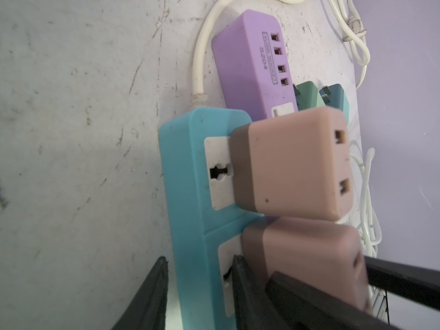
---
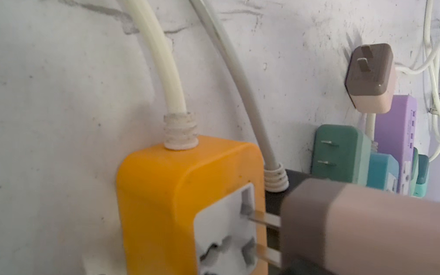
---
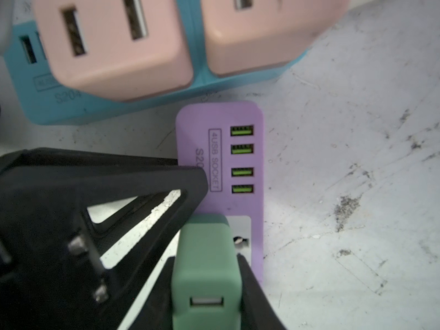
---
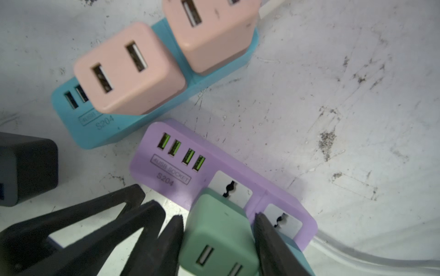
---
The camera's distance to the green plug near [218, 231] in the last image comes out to 3 in.
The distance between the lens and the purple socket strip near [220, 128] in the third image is 4 in.
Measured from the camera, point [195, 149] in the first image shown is 3 in away.
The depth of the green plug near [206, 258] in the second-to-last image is 3 in.
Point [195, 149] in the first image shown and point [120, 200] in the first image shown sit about 2 in from each other.
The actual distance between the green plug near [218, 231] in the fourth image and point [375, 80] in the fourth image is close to 7 in.
